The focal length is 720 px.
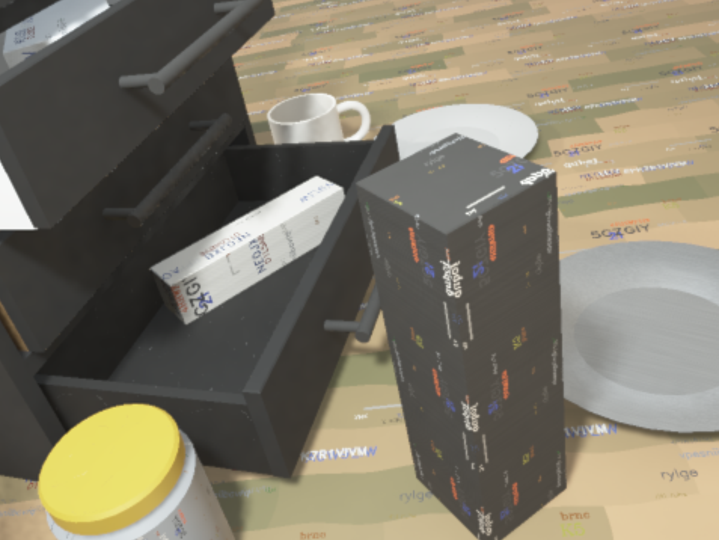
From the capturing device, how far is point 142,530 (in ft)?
1.171

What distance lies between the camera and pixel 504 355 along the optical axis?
0.348m

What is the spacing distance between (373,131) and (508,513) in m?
0.571

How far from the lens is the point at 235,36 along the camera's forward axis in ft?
1.865

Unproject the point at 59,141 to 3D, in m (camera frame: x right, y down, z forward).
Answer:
(-0.165, -0.071, 0.383)

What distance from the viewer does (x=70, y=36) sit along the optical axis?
392 mm

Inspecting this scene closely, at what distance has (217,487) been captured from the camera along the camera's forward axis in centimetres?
48.6

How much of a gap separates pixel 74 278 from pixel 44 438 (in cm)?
10.9

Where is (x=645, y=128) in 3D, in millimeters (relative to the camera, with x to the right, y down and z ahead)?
(304, -151, 773)

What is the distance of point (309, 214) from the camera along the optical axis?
65.2cm

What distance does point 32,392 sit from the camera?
46.0 centimetres

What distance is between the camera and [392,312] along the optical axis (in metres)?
0.373

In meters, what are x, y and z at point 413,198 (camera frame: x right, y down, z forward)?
(0.024, -0.032, 0.317)

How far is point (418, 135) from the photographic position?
84.7 centimetres
